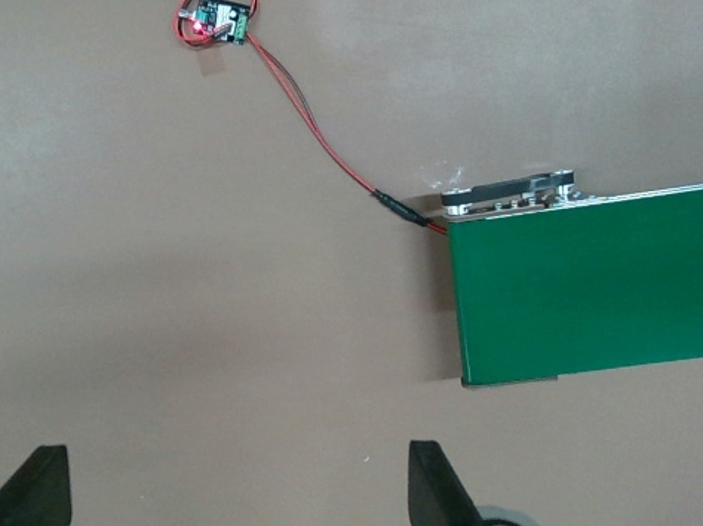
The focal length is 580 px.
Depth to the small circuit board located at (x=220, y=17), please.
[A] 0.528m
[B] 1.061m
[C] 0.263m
A
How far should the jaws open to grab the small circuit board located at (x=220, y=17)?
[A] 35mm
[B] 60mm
A
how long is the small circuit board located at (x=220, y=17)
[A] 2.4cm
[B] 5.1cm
B
